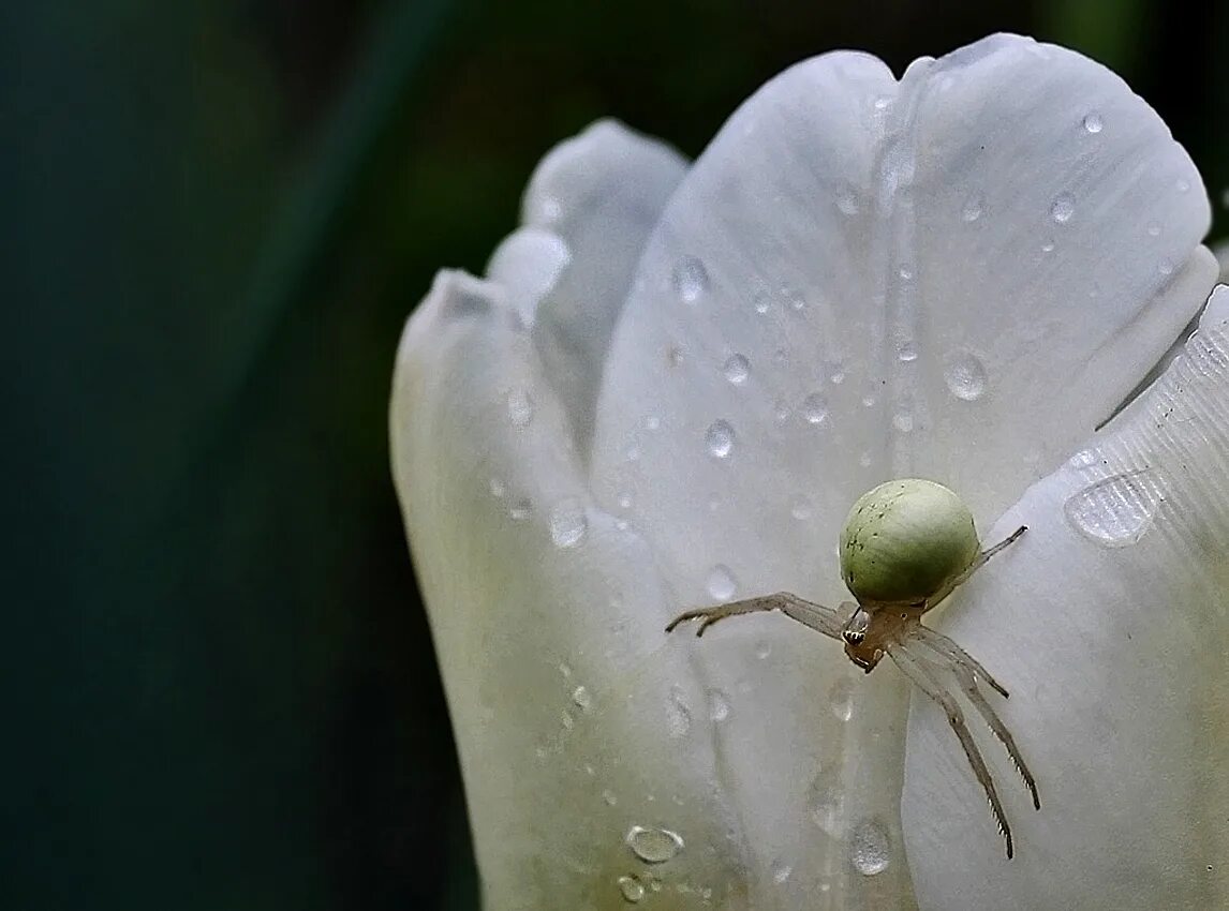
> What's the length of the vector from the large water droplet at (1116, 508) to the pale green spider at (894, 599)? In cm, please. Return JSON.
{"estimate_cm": 1.1}
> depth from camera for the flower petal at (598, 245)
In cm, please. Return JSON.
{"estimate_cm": 15.0}
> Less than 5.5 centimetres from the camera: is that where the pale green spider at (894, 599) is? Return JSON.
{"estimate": false}
